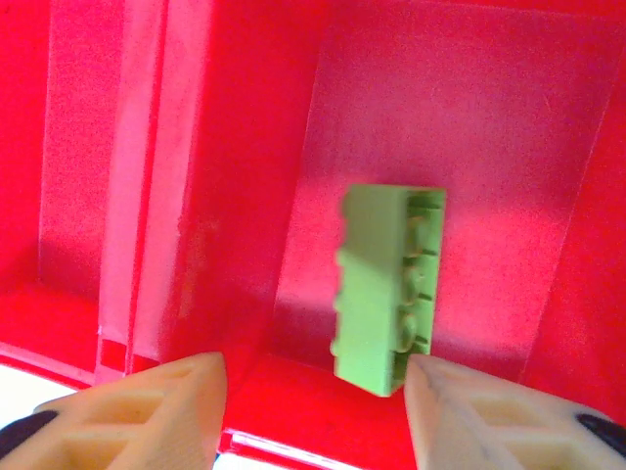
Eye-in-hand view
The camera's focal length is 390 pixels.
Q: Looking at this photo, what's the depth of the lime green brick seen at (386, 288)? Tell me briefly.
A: Measured from the camera, the lime green brick seen at (386, 288) is 9.9 cm away.
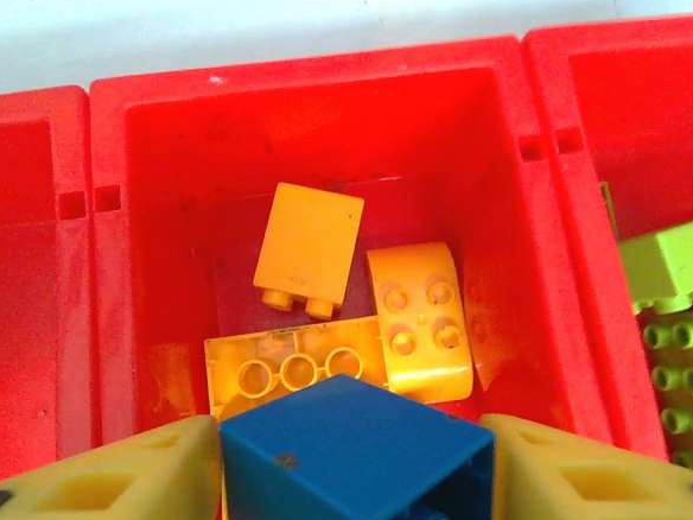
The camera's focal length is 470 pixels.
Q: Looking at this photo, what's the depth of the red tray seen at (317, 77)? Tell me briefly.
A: Measured from the camera, the red tray seen at (317, 77) is 12.8 cm away.
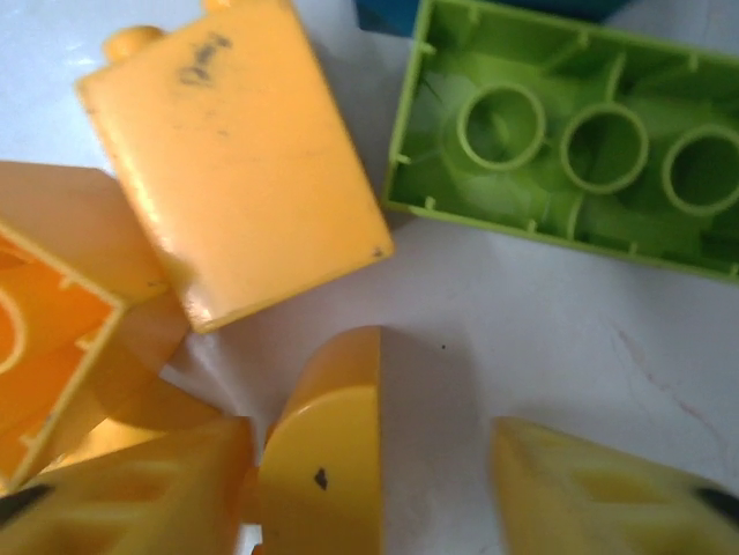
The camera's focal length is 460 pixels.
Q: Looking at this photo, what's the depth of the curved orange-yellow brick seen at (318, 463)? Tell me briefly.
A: Measured from the camera, the curved orange-yellow brick seen at (318, 463) is 6.9 cm away.
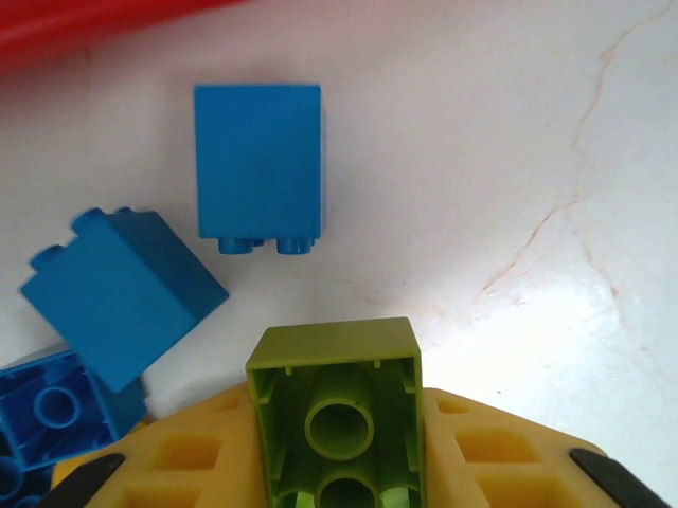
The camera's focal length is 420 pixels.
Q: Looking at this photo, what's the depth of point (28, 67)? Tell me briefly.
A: Measured from the camera, point (28, 67) is 13.2 cm away.
